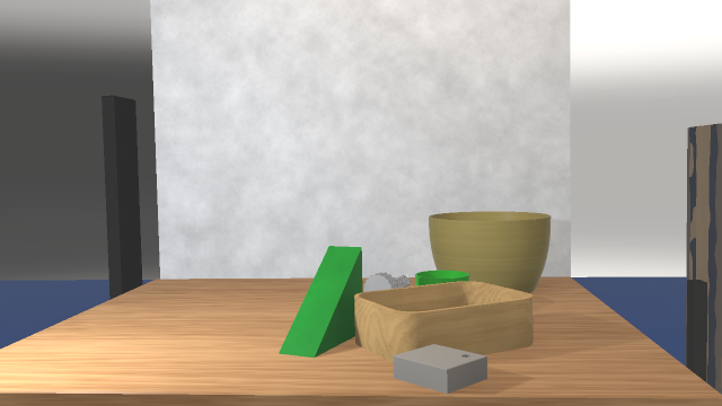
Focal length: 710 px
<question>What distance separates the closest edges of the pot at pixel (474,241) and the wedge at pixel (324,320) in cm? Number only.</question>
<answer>25.4</answer>
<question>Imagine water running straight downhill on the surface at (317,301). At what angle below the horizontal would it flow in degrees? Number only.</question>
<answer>41</answer>
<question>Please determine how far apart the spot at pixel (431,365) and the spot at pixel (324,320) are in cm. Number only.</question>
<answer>18.4</answer>
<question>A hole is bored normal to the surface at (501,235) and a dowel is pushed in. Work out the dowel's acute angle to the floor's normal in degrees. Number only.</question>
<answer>87</answer>
